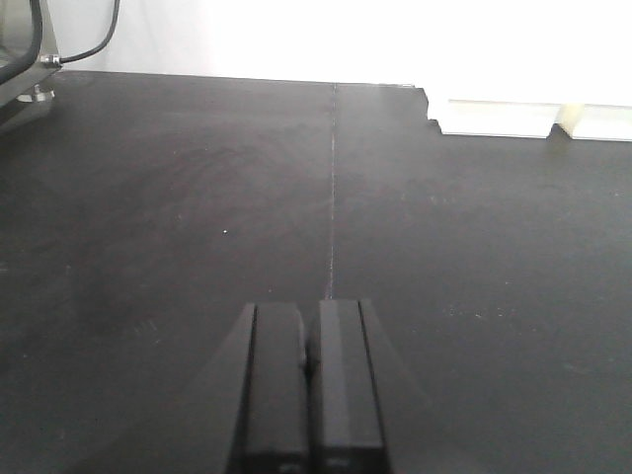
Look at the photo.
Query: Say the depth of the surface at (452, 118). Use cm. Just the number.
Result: 59.3
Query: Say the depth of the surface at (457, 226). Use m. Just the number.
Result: 0.429
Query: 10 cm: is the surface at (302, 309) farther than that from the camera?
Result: Yes.
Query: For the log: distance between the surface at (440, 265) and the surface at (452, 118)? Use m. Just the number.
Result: 0.273
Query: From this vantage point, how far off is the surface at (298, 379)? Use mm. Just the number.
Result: 86
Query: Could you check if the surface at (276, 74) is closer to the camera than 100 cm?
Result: Yes.
